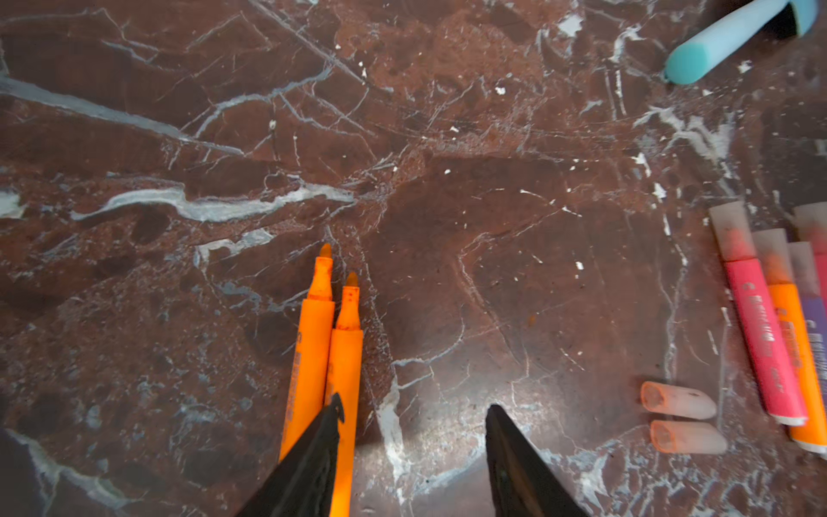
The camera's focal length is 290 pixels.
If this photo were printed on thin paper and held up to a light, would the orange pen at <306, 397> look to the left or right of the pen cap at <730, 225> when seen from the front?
left
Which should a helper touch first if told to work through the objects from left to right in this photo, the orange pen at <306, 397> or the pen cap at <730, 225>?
the orange pen
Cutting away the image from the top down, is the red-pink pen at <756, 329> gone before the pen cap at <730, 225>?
no
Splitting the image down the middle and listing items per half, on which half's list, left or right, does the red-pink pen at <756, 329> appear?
right
